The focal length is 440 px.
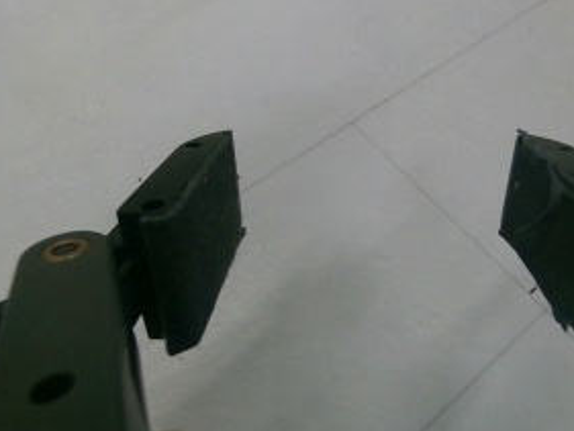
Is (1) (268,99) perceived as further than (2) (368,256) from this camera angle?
Yes

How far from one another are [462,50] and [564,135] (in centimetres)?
5.4

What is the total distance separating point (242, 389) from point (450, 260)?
70mm

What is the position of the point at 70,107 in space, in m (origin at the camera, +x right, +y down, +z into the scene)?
(-0.080, -0.041, 0.175)

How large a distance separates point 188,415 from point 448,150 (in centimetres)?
11.5

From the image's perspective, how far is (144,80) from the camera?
17.8cm

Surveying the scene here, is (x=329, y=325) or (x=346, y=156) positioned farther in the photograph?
(x=346, y=156)

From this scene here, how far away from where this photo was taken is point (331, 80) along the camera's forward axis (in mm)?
170

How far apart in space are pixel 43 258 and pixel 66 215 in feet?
0.27

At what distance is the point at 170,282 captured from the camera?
8.3cm

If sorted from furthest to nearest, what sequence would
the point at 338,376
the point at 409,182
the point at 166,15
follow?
the point at 166,15 > the point at 409,182 > the point at 338,376

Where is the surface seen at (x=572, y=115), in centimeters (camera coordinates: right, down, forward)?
(10.6, -3.7, 15.1)

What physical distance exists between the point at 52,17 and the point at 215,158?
15.1 centimetres

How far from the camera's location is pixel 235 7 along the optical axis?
0.19 meters

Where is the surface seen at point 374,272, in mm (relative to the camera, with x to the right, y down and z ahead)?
(27, 17, 132)

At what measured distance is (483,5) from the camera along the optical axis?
182 millimetres

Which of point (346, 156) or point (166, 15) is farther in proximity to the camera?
point (166, 15)

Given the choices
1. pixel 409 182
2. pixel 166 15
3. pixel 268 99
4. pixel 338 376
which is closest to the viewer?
pixel 338 376

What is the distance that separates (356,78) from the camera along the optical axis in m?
0.17

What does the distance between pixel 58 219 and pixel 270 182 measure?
0.226 ft

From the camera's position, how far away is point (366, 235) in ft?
0.45

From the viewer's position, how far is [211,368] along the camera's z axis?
4.88 inches

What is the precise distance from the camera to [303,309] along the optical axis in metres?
0.13
